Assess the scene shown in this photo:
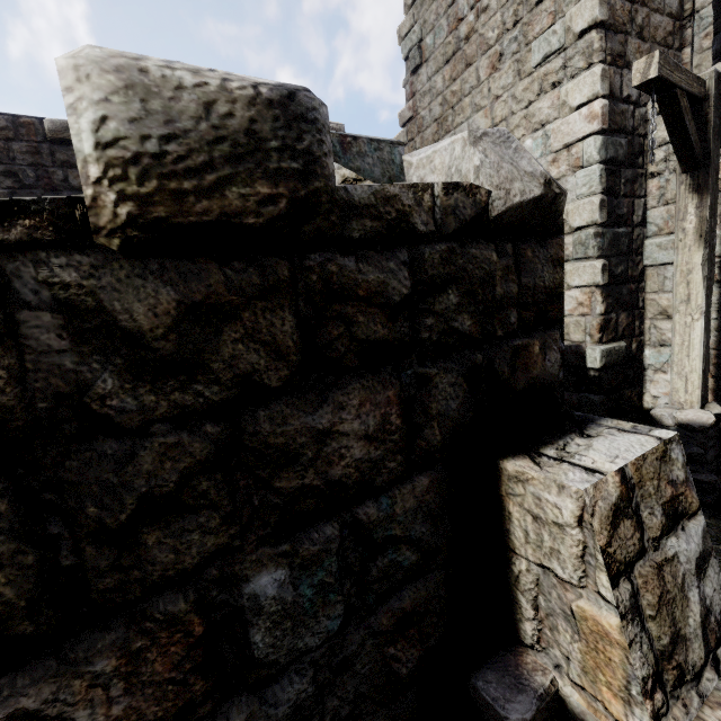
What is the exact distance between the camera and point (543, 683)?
61.2 inches

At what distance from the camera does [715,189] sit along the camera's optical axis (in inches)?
154

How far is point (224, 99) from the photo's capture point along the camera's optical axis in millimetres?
919

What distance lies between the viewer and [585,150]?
5008mm

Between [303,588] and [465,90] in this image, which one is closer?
[303,588]

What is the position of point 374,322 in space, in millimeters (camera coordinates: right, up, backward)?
(52, 139, -1324)

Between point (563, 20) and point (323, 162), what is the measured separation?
6401mm

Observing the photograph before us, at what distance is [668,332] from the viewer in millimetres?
5465

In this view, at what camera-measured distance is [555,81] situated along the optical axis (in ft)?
17.3

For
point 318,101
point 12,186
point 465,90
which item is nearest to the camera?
point 318,101

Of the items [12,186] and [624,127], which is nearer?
[624,127]

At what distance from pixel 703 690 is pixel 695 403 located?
12.6ft

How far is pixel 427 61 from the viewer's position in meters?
7.63

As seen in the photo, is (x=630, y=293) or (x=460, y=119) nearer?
(x=630, y=293)

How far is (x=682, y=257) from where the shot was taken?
4086 mm

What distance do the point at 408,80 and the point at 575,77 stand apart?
4551 mm

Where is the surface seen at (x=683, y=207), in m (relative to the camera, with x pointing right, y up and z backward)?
(3.58, 1.69, -4.00)

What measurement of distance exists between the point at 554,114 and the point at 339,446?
6.40 metres

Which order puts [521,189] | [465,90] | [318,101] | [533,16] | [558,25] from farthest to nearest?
1. [465,90]
2. [533,16]
3. [558,25]
4. [521,189]
5. [318,101]

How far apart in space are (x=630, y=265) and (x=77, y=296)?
6722 millimetres

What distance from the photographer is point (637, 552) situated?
4.62 feet

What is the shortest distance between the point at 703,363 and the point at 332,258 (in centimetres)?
499

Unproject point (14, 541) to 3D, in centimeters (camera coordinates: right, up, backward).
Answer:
(-81, -42, -84)
